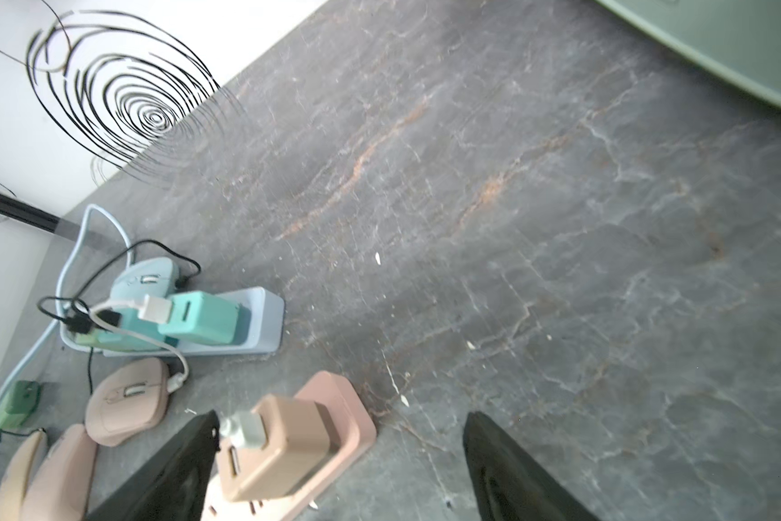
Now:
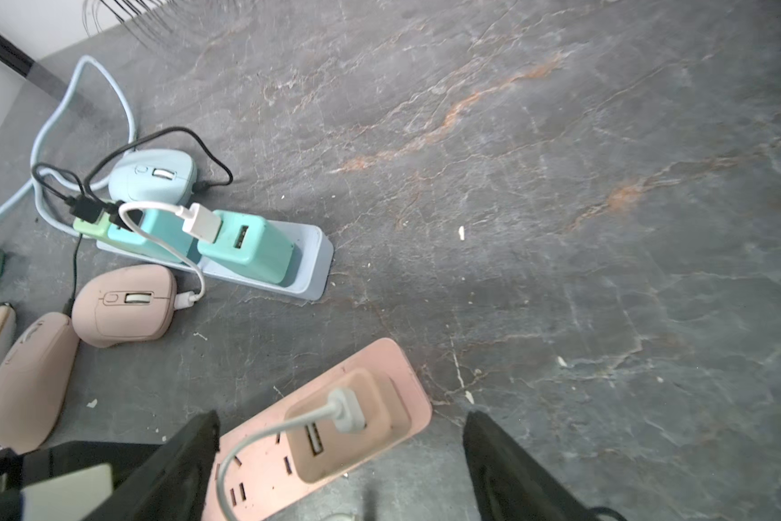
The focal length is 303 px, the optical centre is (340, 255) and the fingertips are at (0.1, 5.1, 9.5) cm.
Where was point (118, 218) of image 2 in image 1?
[98, 323]
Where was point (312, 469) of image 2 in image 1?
[233, 489]
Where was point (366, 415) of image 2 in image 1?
[266, 432]
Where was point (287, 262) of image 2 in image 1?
[235, 322]
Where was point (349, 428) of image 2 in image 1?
[243, 442]
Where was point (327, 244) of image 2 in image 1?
[275, 299]
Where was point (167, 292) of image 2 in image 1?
[159, 378]
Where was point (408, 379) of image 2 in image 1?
[337, 399]
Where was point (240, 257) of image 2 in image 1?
[186, 327]
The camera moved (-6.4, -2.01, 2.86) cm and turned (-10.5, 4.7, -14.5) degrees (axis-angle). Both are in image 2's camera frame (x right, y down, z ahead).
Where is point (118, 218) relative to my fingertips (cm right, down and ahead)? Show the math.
Match in image 1: (98, 323)
Lens distortion: small
Without the rotation = (98, 323) rotated by (10.5, -4.7, 14.5) degrees = (53, 200)
Disparity in x = 53 − 118 = -65 px
Pixels from centre = 53 − 340 = -287 px
Depth = (focal length × move right − pixels from centre × move ahead) ÷ disparity = (303 × (-6.4) − (-287) × 2.86) ÷ (-65) = (-1939.2 − (-820.82)) ÷ (-65) = -1118.38 ÷ (-65) = 17.2 cm
Right of the camera = (x − centre x) × depth ÷ focal length = (118 − 340) × 17.2 ÷ 303 = -12.6 cm
Down from the camera = (y − centre y) × depth ÷ focal length = (218 − 255) × 17.2 ÷ 303 = -2.1 cm
Offset = (right, down, depth) − fingertips = (-12.6, -2.1, 17.2) − (0.1, 5.1, 9.5) = (-12.7, -7.2, 7.7) cm
If I closed now, would that point be between the fingertips? no
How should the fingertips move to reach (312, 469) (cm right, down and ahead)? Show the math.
Match in image 1: (233, 489)
Lens distortion: small
Without the rotation = (233, 489) rotated by (10.5, -4.7, 14.5) degrees = (172, 385)
Disparity in x = 172 − 312 = -140 px
Pixels from centre = 172 − 340 = -168 px
Depth = (focal length × move right − pixels from centre × move ahead) ÷ disparity = (303 × (-6.4) − (-168) × 2.86) ÷ (-140) = (-1939.2 − (-480.48)) ÷ (-140) = -1458.72 ÷ (-140) = 10.4 cm
Right of the camera ≈ -1.0 cm
Down from the camera ≈ 6.8 cm
Offset = (right, down, depth) − fingertips = (-1.0, 6.8, 10.4) − (0.1, 5.1, 9.5) = (-1.1, 1.7, 0.9) cm
If I closed now, would that point be between the fingertips? no
